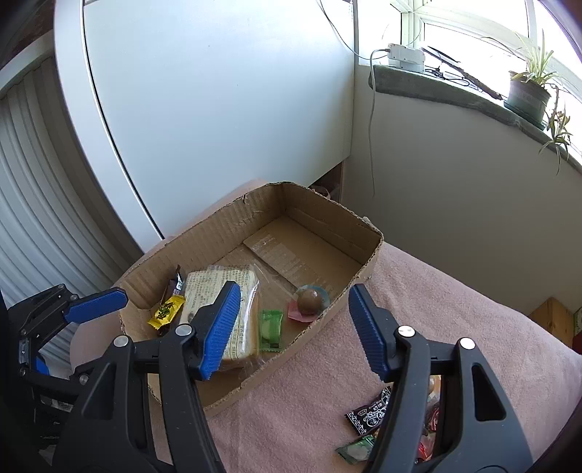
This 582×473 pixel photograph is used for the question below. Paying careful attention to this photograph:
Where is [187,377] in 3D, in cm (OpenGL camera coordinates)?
(-3.2, -4.5, -5.2)

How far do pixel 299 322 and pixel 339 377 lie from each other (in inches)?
2.83

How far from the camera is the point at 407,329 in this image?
0.241 ft

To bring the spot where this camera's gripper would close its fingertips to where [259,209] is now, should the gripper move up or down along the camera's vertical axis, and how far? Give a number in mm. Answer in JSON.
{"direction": "up", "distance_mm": 64}

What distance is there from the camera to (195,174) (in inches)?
12.83

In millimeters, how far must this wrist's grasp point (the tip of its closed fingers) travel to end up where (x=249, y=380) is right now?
76

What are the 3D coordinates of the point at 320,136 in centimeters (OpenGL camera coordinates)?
(7.2, 24.0, -54.5)

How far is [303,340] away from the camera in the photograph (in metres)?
0.171

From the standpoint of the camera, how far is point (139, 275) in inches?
8.28

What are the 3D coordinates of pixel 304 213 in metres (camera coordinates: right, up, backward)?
(0.017, 0.023, -0.305)

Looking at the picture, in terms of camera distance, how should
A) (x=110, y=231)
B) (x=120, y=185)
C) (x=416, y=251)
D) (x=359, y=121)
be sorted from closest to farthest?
(x=120, y=185) → (x=110, y=231) → (x=359, y=121) → (x=416, y=251)

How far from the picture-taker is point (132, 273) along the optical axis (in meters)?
0.202

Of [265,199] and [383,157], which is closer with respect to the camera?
[265,199]

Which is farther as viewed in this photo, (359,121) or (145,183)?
(359,121)

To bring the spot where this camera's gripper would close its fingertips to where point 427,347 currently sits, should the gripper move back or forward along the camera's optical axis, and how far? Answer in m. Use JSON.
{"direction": "back", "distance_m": 0.067}

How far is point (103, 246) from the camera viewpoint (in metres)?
0.340

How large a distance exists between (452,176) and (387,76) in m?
0.326

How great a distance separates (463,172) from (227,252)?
60.5 cm

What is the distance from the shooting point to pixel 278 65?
0.333 m

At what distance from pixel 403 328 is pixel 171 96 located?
1.110 feet

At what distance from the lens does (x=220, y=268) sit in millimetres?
229

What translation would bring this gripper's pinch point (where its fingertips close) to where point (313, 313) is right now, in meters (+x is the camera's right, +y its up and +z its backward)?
(0.021, -0.048, -0.088)

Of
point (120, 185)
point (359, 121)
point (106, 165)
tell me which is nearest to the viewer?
point (106, 165)

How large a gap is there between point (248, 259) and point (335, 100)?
477 millimetres

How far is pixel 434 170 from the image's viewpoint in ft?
1.723

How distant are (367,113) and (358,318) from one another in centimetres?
64.3
